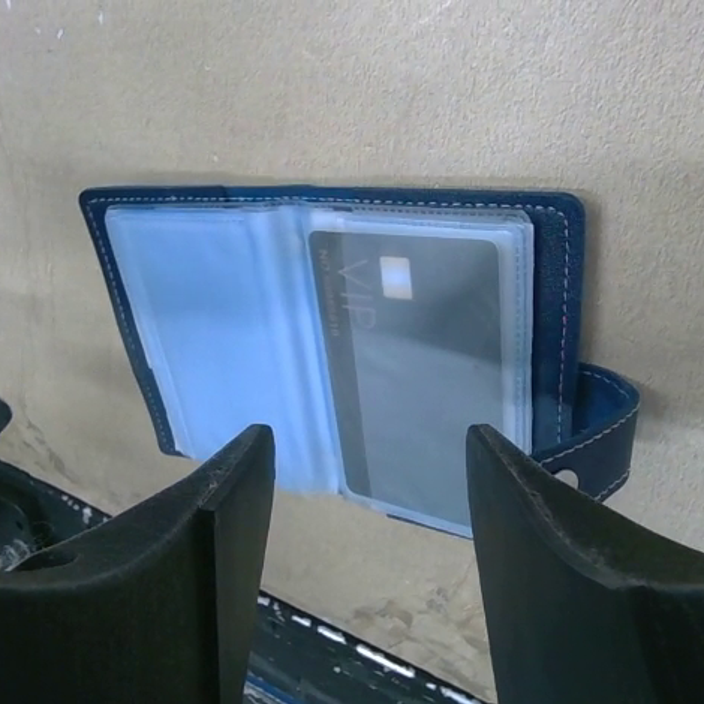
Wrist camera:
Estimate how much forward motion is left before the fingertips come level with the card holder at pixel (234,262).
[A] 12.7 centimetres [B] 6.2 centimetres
B
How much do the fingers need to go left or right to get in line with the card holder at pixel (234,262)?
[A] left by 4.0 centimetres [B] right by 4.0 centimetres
A
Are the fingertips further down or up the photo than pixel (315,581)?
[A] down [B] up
B
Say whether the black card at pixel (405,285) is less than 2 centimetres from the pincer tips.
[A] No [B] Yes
A
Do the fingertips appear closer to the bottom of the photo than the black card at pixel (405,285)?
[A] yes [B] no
A
